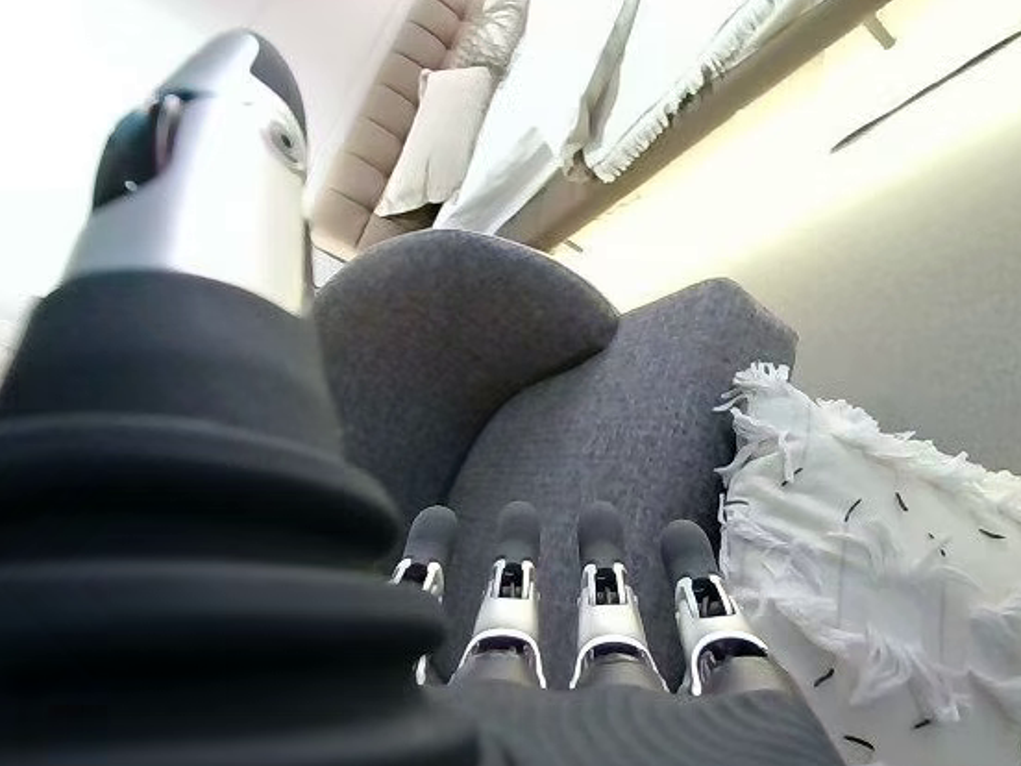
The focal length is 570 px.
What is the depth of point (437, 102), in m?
2.21
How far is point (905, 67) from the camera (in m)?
1.05
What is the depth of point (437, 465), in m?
1.02
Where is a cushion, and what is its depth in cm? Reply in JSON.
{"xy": [455, 95], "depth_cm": 218.8}
